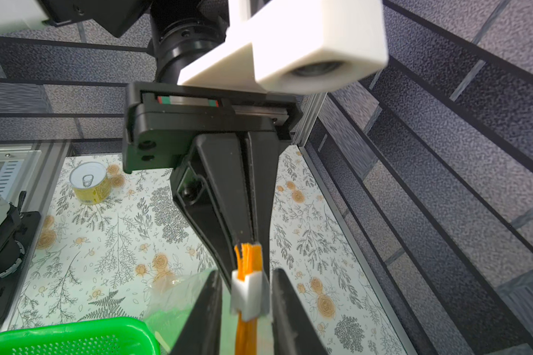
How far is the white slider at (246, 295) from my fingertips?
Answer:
About 1.0 centimetres.
